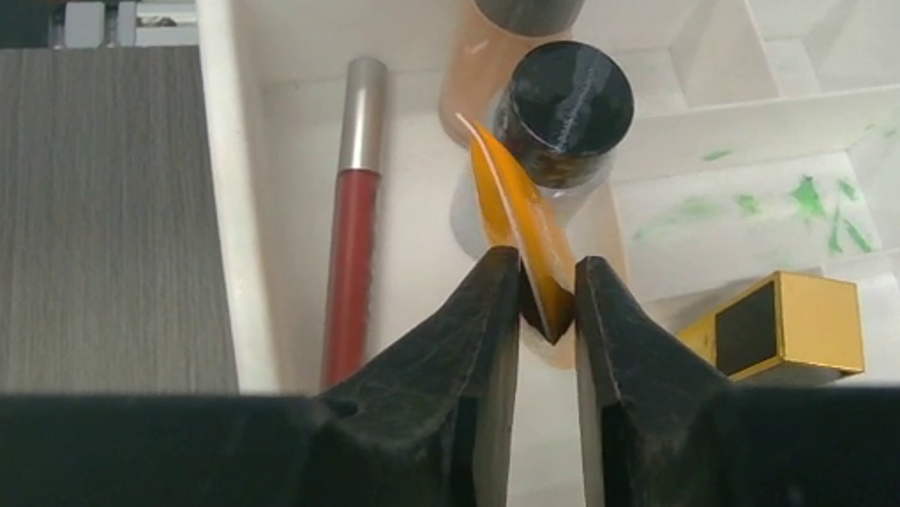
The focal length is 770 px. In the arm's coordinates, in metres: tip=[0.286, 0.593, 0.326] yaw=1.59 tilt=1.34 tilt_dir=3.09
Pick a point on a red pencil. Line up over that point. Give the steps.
Red pencil: at (357, 182)
Spot straight below the gripper: (543, 271)
Gap right in the picture ≈ -0.038 m
Gap up in the picture ≈ 0.054 m
Picture right, in the arm's axes = (cos(yaw), sin(yaw)) = (cos(1.59), sin(1.59)) = (-0.019, 1.000)
Picture up, in the arm's axes = (-sin(yaw), cos(yaw)) = (-1.000, -0.019)
Move = gap right · picture right + gap up · picture up = -0.038 · (-0.019, 1.000) + 0.054 · (-1.000, -0.019) = (-0.053, -0.039) m
Target = tip + move = (0.286, 0.593) + (-0.053, -0.039) = (0.233, 0.554) m
Length of the move = √((-0.053)² + (-0.039)²) = 0.066 m
Lined up before the move (within 0.02 m)? 0.066 ≥ 0.02, so no
